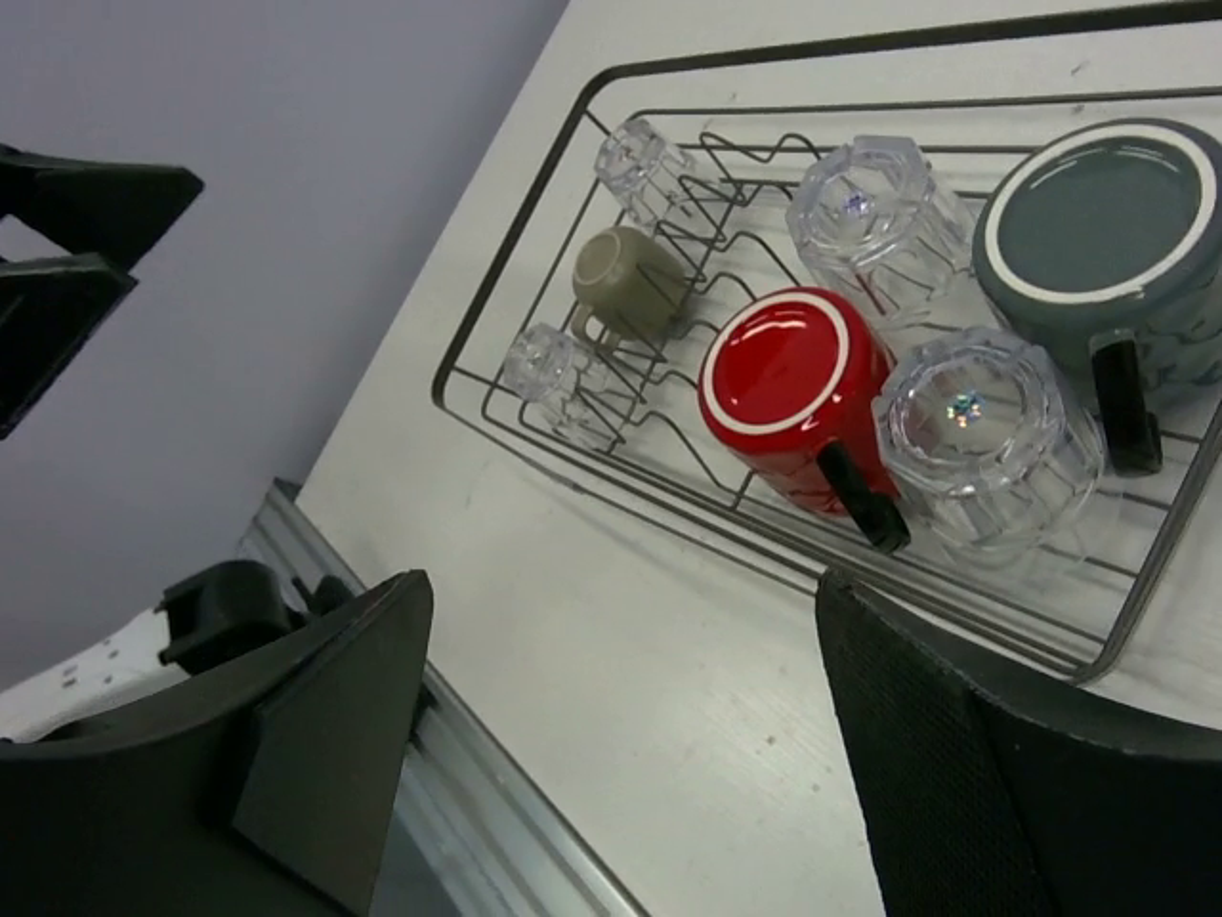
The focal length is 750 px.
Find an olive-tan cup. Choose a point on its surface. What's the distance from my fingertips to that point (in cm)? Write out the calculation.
Where the fingertips would meet: at (619, 561), depth ≈ 14.9 cm
Olive-tan cup: at (631, 281), depth ≈ 47.3 cm
Ahead = object depth - fingertip depth = 47.3 - 14.9 = 32.4 cm
Right of the fingertips ≈ 0.4 cm
Down from the fingertips ≈ -13.7 cm
Straight-line distance = sqrt(ahead^2 + right^2 + down^2) = sqrt(32.4^2 + 0.4^2 + (-13.7)^2) = 35.2 cm
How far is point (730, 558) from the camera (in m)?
0.437
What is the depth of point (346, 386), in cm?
81.8
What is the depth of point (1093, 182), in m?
0.266
